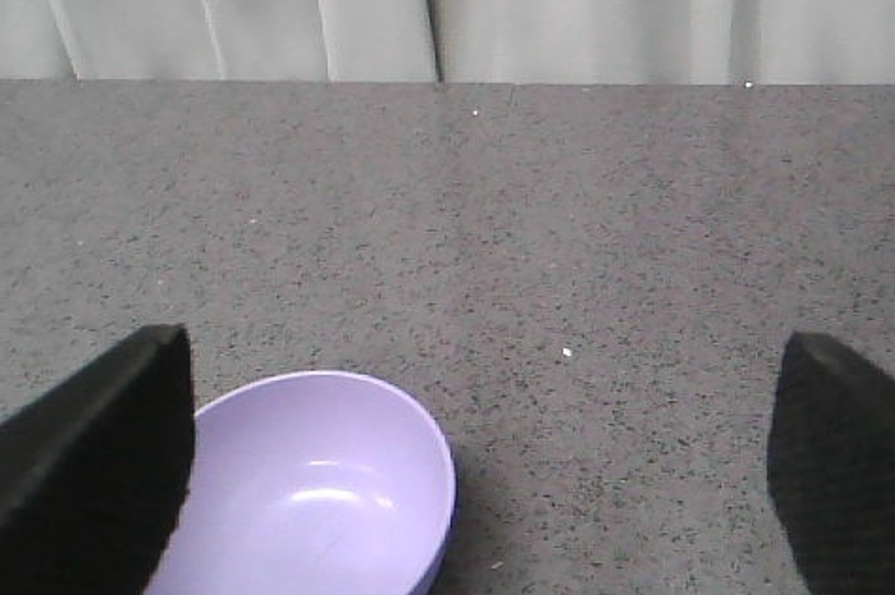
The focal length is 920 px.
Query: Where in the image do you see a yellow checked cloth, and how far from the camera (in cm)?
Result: yellow checked cloth not found
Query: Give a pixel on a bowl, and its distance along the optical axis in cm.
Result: (x=313, y=505), 41 cm
